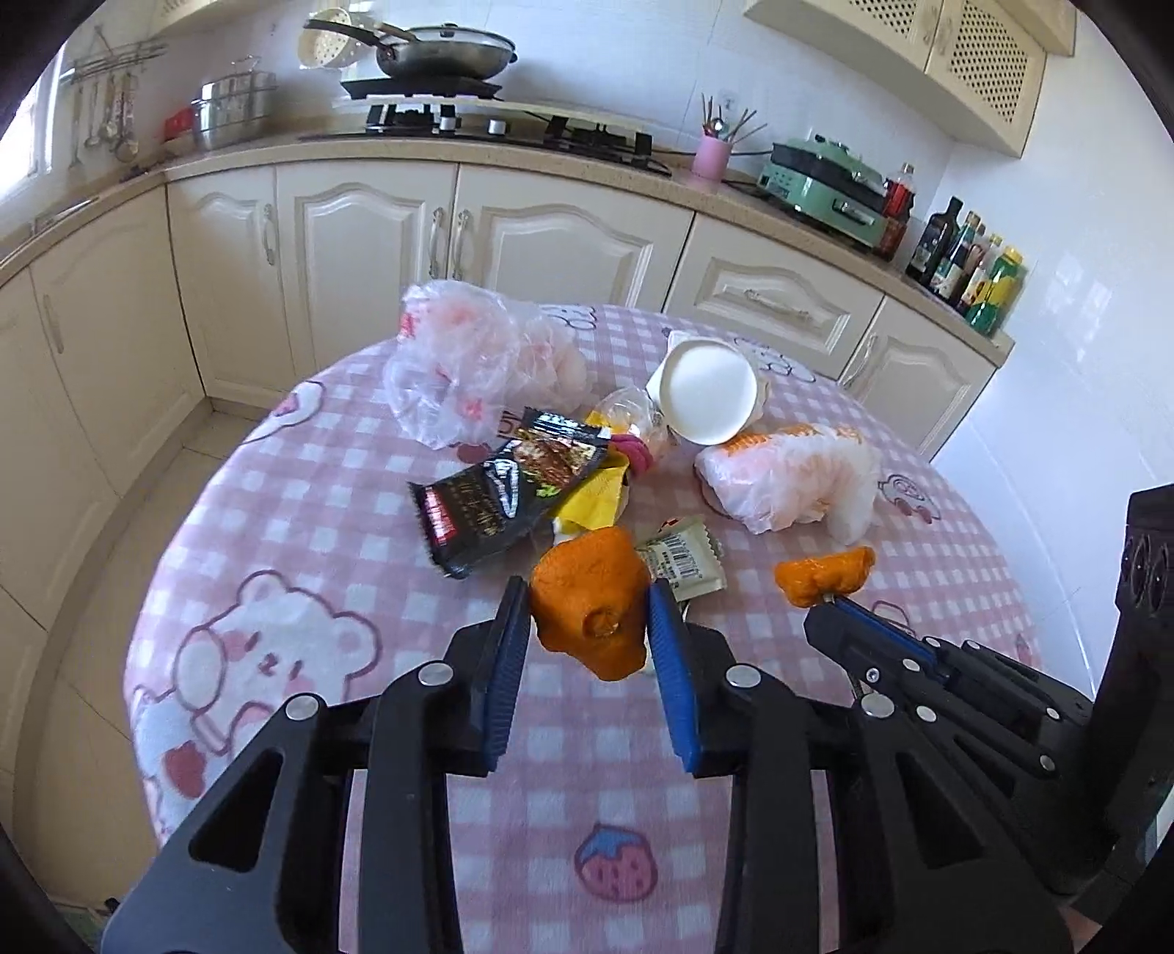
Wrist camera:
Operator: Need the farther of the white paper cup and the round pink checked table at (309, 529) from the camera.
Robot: white paper cup
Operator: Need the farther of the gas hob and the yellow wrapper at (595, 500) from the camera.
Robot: gas hob
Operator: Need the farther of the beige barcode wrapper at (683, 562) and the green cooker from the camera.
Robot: green cooker
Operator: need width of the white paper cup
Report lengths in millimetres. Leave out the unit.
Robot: 53
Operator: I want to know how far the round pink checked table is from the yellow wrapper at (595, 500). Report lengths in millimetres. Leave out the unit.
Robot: 125
